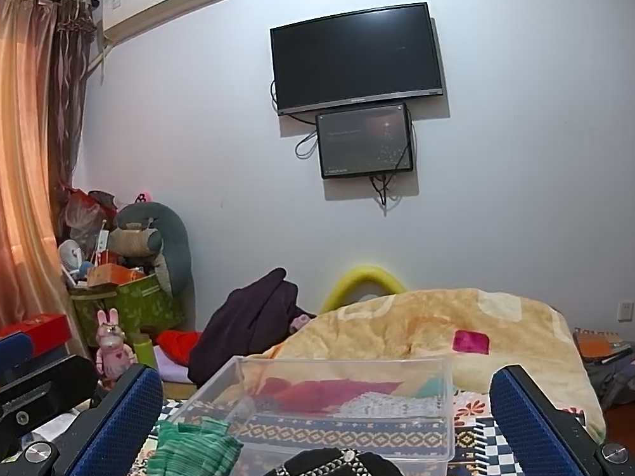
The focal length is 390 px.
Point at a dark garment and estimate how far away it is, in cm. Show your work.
Location: (256, 314)
Endpoints: (190, 353), (297, 294)
Apparent size = √((297 − 190)² + (353 − 294)²) = 122 px
Physical size ≈ 36.5 cm
Distance = focal length × physical size ÷ apparent size = 390 × 36.5 ÷ 122 = 116.7 cm
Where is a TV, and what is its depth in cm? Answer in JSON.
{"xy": [379, 54], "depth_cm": 148.5}
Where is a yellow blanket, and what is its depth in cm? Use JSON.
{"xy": [474, 328], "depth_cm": 86.1}
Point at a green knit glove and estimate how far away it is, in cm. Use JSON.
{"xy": [192, 457], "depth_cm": 26.6}
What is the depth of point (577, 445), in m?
0.07
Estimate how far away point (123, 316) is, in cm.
158.8
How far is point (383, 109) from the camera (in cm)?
153.2
